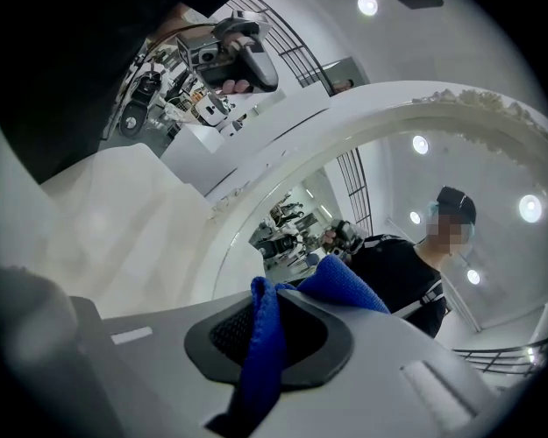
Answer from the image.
> How far back from the lens is the cloth seen at [343, 281] in meters?
The distance between the camera and the cloth seen at [343, 281] comes out to 0.072 m.
> How far do you reckon point [224, 146] is from the cloth seen at [343, 281] in meters?
The straight-line distance between point [224, 146] and the cloth seen at [343, 281] is 1.280 m.
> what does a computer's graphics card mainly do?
renders images for the screen
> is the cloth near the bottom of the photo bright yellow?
no, it's blue
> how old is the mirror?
can't tell from a photo
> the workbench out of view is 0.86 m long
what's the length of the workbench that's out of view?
0.86 m
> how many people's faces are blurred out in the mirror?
there's one blurred face in the mirror.
